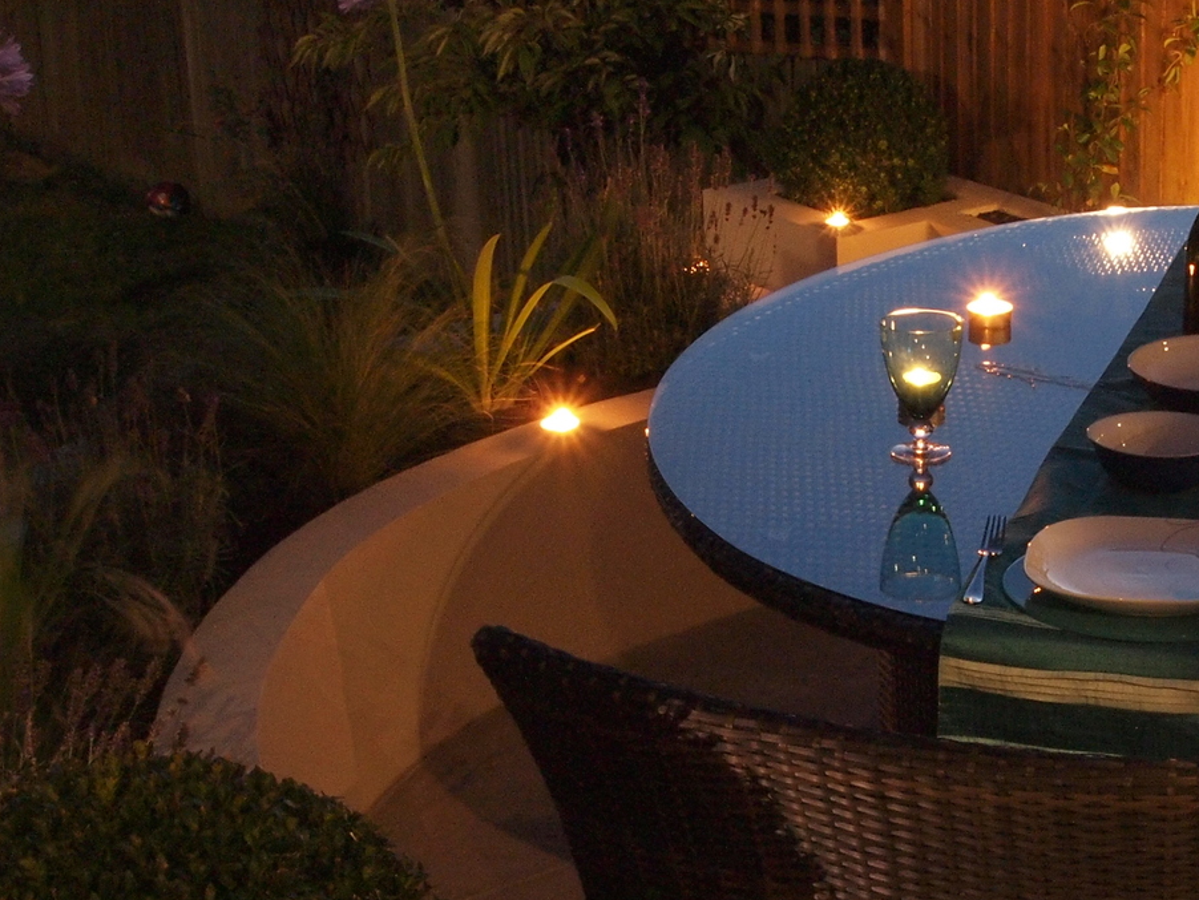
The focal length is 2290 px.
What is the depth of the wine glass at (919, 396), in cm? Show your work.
Edge pixels: (935, 309), (919, 487)
Real span: about 22.4 cm
Span in the image = sqrt((935 - 919)^2 + (487 - 309)^2) = 179 px
Distance from the camera = focal length * real span / span in the image = 2290 * 22.4 / 179 = 286.6 cm
